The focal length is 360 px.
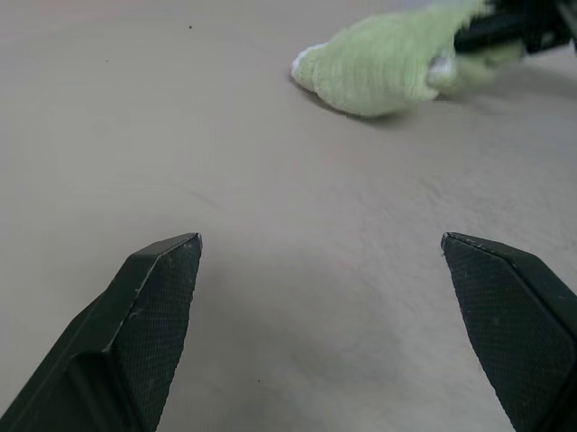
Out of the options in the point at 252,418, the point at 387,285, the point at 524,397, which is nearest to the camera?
the point at 524,397

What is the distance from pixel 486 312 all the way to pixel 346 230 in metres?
0.103

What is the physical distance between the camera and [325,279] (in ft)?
0.526

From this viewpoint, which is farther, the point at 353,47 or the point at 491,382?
the point at 353,47

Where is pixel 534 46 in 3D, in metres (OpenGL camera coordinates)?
(0.155, 0.108, -0.221)

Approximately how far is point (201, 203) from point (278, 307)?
71mm

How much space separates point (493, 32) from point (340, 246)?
164mm

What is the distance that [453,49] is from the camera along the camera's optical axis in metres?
0.214

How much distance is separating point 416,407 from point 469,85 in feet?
0.662

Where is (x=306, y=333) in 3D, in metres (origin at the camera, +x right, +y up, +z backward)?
(0.007, -0.046, -0.141)

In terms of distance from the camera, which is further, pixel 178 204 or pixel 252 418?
pixel 178 204

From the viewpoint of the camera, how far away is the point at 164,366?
7.5 cm

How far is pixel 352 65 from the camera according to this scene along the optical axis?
226 mm

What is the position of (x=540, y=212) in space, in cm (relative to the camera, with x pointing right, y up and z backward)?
(14.6, 0.3, -20.3)

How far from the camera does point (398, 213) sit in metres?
0.193

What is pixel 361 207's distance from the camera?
194 millimetres

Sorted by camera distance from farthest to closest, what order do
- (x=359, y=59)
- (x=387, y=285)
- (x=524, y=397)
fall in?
(x=359, y=59) → (x=387, y=285) → (x=524, y=397)

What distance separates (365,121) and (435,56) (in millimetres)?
60

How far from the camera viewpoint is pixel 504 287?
0.244 ft

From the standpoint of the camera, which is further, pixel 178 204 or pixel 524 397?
pixel 178 204

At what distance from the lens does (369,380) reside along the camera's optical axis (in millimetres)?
131

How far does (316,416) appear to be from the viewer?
0.121 meters

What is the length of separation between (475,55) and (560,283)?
7.84 inches
